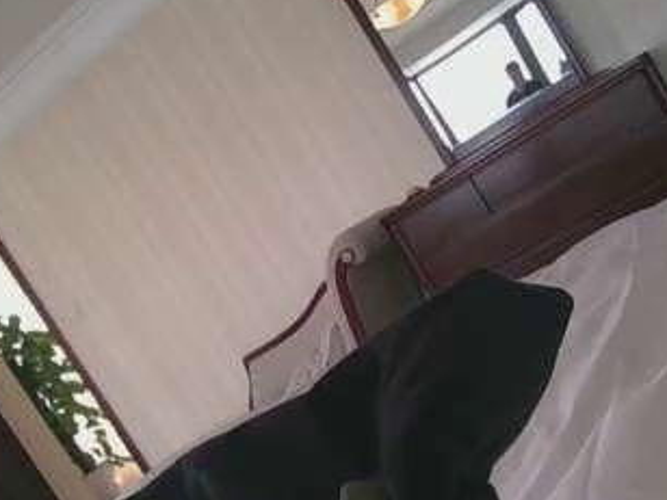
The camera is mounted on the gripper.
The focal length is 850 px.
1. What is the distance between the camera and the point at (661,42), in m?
3.249 meters
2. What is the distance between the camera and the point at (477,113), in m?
3.520 meters
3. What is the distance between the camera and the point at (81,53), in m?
4.115 meters
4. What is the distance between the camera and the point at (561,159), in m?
3.015 meters
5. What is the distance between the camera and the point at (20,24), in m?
3.840 meters
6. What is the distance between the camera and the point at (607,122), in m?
2.934 meters
